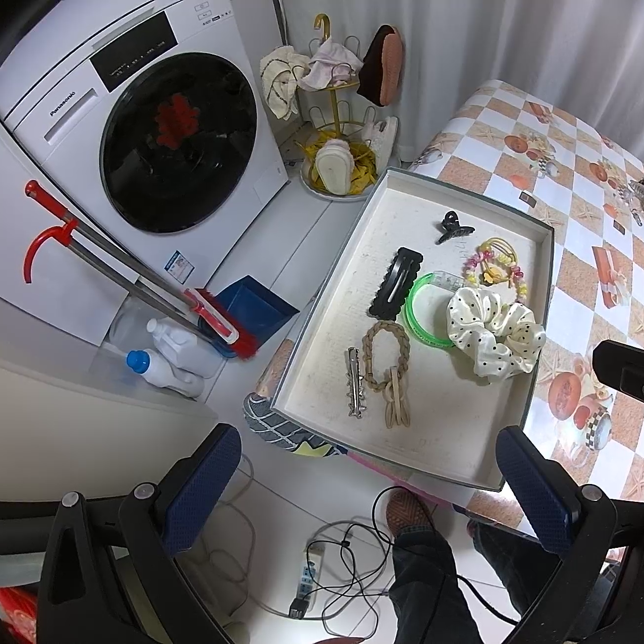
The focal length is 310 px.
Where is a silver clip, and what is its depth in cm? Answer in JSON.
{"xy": [353, 374], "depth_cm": 27.9}
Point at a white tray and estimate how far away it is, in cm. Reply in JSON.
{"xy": [458, 414], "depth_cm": 27.3}
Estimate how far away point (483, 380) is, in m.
0.28
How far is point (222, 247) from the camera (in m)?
0.92
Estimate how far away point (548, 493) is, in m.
0.07
